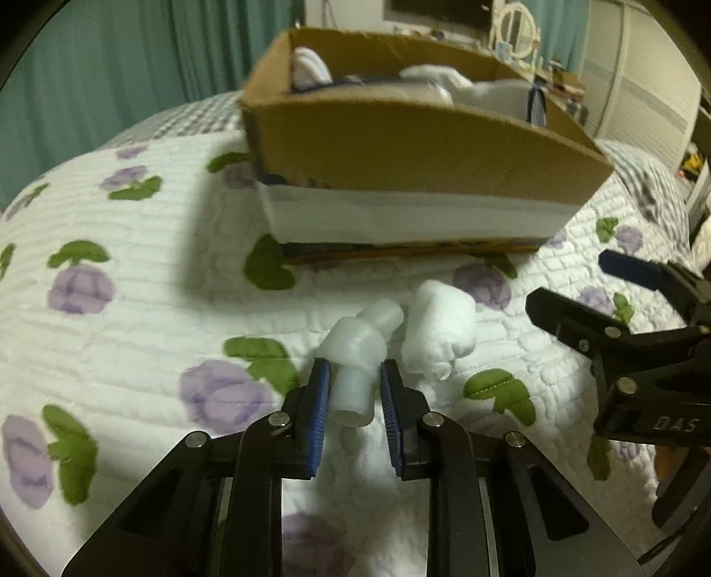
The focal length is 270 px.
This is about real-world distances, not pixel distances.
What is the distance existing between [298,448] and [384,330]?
75 millimetres

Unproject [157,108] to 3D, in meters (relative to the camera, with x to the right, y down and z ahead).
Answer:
(-1.162, -1.123, 1.004)

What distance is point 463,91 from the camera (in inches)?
5.94

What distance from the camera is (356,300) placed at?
16.7 centimetres

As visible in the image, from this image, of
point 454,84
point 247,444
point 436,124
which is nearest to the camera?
point 247,444

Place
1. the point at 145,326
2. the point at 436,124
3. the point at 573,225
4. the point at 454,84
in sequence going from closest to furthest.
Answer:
the point at 436,124 → the point at 145,326 → the point at 454,84 → the point at 573,225

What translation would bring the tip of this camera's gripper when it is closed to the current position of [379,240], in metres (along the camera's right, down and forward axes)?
(0.016, -0.070, 0.032)

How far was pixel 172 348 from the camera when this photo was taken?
116mm

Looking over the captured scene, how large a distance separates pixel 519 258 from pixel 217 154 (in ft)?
0.934

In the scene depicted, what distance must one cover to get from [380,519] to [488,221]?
0.596ft

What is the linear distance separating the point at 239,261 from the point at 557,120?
0.870ft

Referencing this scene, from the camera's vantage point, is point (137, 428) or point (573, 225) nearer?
point (137, 428)

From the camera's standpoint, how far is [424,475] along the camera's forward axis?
63 millimetres

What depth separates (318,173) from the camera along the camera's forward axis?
0.111m

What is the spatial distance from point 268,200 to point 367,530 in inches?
6.58

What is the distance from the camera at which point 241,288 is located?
0.157 metres

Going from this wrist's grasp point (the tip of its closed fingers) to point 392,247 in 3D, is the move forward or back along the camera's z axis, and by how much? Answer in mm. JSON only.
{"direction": "forward", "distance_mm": 42}

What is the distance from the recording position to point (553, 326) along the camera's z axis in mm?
92

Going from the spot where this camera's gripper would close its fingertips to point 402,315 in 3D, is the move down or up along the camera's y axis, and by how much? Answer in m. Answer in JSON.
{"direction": "up", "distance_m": 0.026}

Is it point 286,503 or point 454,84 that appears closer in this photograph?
point 286,503

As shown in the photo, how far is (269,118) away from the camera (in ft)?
0.272

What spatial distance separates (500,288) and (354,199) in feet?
0.405

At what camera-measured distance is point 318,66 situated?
0.564ft

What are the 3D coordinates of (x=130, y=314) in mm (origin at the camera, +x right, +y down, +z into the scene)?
(-122, 9, 112)

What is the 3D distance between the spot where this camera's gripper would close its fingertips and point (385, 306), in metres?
0.035

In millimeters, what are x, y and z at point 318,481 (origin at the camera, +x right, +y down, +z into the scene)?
(-17, 85, 106)

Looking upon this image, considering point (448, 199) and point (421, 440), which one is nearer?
point (421, 440)
